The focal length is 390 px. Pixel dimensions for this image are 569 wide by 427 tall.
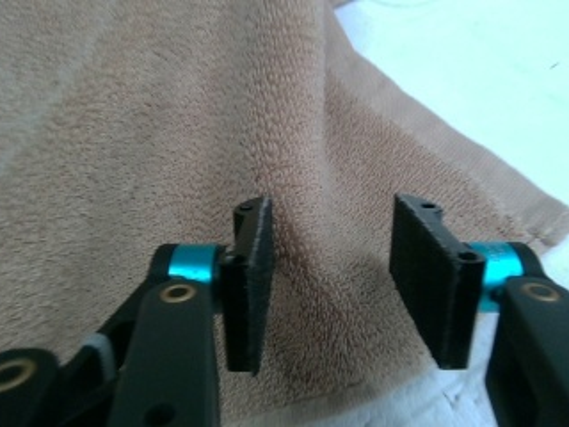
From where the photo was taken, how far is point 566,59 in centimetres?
15.7

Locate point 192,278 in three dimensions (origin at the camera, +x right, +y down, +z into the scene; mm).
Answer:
(-18, 13, 75)

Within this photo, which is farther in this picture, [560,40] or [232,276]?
[560,40]

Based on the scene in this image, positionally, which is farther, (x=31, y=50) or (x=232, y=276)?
(x=31, y=50)

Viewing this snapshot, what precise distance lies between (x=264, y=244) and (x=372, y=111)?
87 millimetres

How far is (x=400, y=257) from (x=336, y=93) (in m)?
0.082

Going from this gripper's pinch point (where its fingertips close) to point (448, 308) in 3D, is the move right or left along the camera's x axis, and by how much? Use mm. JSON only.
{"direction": "right", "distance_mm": 20}

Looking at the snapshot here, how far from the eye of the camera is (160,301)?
66mm

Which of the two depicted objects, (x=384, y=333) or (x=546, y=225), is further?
(x=546, y=225)

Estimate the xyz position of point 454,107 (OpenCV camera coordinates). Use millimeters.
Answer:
(68, -42, 153)

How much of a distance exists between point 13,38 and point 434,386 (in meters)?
0.219

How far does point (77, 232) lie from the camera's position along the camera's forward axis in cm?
12.9

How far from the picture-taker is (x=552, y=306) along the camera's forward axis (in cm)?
6.2

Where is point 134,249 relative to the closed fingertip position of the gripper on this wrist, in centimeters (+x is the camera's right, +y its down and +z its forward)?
(-5.9, 0.5, 1.3)

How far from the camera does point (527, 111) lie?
14.9 cm

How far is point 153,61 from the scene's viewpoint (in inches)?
6.52

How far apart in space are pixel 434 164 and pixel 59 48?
0.167 metres

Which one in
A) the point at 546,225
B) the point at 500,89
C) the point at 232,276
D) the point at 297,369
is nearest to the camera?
the point at 232,276

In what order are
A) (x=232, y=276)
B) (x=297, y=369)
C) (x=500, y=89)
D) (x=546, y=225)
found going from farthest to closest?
(x=500, y=89)
(x=546, y=225)
(x=297, y=369)
(x=232, y=276)

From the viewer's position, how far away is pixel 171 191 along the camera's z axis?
133 millimetres

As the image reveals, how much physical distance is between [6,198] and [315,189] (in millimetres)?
110

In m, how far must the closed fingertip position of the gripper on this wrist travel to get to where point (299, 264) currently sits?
0.013

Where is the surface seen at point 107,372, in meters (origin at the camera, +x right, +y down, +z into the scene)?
(-0.028, 0.025, 0.062)

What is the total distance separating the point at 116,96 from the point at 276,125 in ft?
0.286

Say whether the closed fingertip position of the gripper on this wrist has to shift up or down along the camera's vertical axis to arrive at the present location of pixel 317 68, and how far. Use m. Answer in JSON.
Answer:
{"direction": "up", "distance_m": 0.051}

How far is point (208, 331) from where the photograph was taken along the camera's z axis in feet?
0.195

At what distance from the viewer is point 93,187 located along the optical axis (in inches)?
5.44
